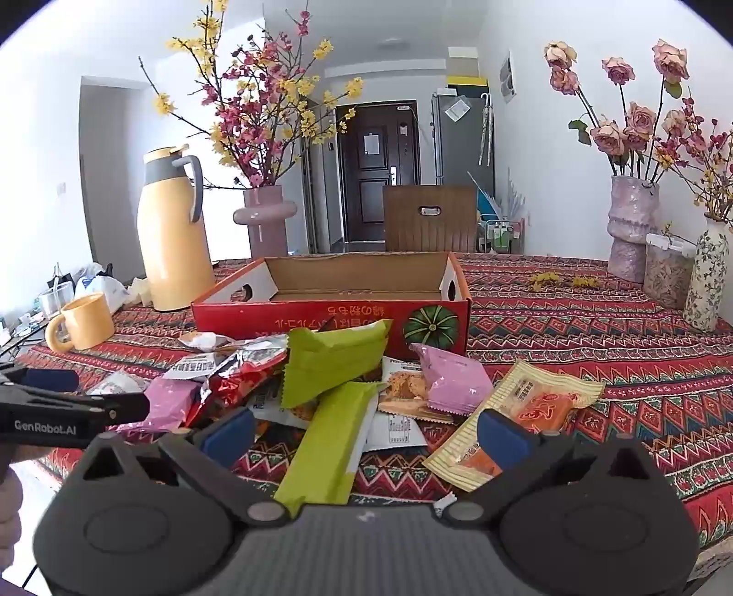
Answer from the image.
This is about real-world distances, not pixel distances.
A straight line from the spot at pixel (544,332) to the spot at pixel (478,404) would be 212 mm long.
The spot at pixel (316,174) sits 3769 mm from the camera.
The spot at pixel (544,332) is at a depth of 408 mm.
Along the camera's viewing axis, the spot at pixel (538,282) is 583 mm out.
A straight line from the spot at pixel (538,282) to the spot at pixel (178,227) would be 672 mm long.
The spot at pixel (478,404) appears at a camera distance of 264 mm.
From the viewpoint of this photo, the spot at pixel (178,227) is 527 mm away.
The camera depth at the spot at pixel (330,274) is 572 mm.
